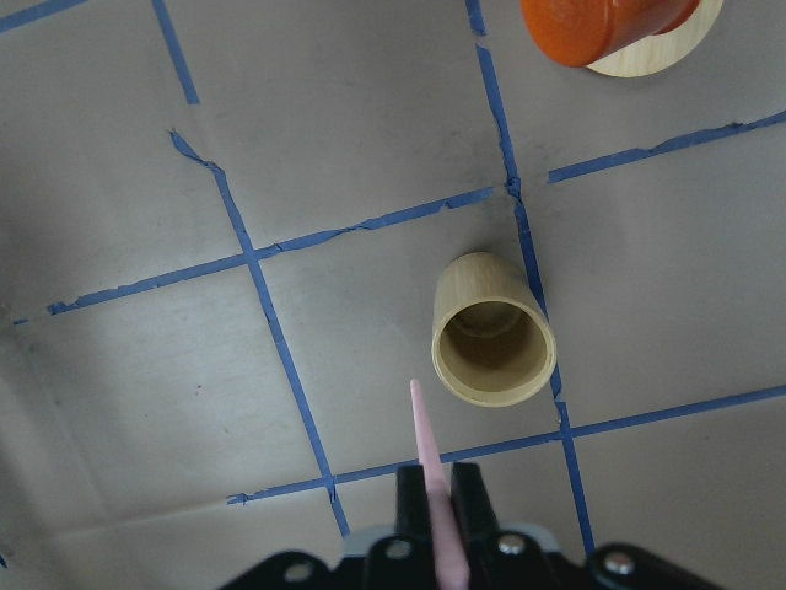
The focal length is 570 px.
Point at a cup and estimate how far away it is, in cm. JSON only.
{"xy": [493, 338], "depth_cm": 49.7}
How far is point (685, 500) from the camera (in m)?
0.55
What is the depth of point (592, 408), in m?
0.53
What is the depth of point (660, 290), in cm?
49.3
